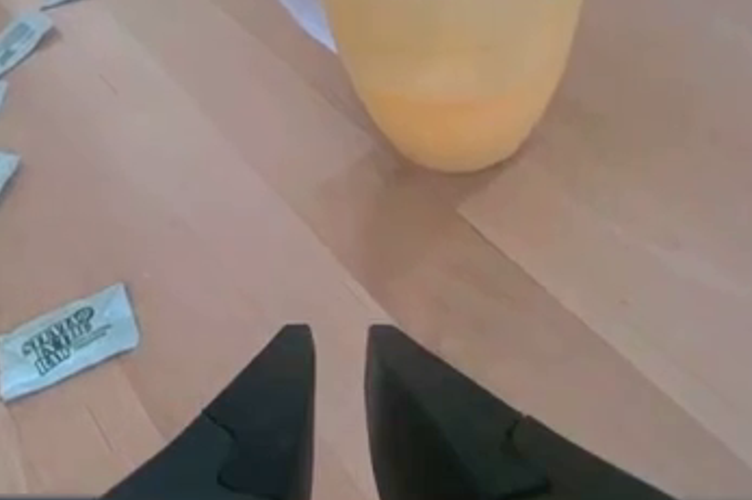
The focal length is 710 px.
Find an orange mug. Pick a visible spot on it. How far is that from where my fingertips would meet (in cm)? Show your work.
Where the fingertips would meet: at (340, 380), depth ≈ 10.9 cm
Orange mug: at (456, 3), depth ≈ 19.8 cm
Forward = object depth - fingertip depth = 19.8 - 10.9 = 8.9 cm
Right of the fingertips ≈ 4.1 cm
Down from the fingertips ≈ -9.1 cm
Total distance = sqrt(forward^2 + right^2 + down^2) = sqrt(8.9^2 + 4.1^2 + (-9.1)^2) = 13.4 cm
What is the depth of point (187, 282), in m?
0.29
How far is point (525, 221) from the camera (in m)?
0.26
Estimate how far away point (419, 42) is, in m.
0.21
